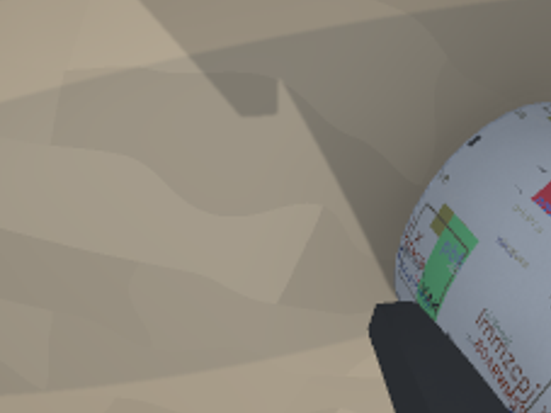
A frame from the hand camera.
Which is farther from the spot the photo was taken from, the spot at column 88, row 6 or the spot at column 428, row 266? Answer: The spot at column 428, row 266.
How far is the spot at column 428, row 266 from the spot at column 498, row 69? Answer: Around 4.7 cm.
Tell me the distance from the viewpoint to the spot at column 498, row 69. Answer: Around 11.0 cm.
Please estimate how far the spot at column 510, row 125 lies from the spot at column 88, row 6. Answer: Around 9.2 cm.
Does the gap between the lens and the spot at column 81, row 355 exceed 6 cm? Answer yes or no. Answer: Yes.
